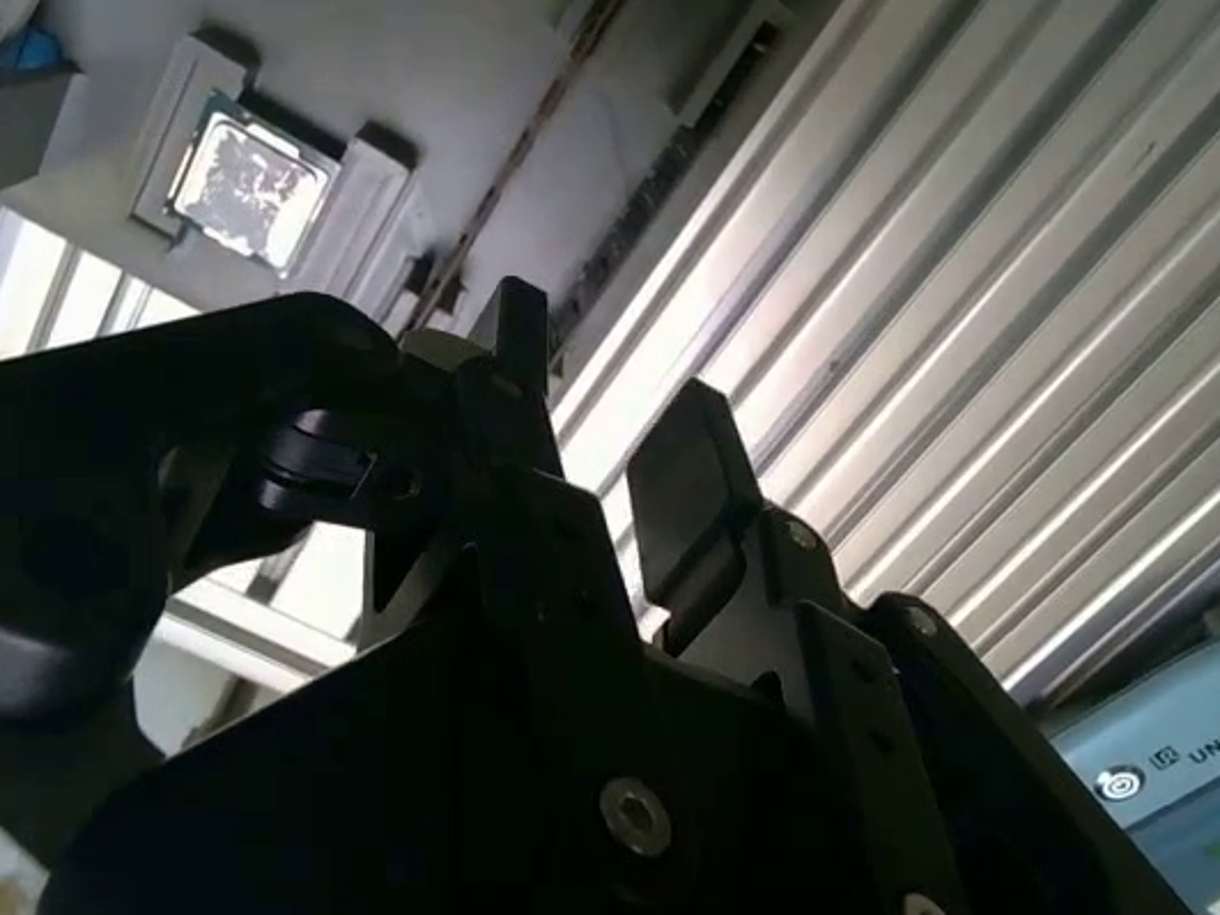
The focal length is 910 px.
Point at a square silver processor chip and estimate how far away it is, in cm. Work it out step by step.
Position in the image: (251, 185)
Edge pixels: (188, 155), (314, 222)
Apparent size = √((314 - 188)² + (222 - 155)²) = 143 px
True size ≈ 3.6 cm
Depth = focal length · true size / apparent size = 910 · 3.6 / 143 = 22.9 cm
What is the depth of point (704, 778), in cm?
7.5
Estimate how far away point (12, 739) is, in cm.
6.3
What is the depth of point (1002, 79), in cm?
24.7
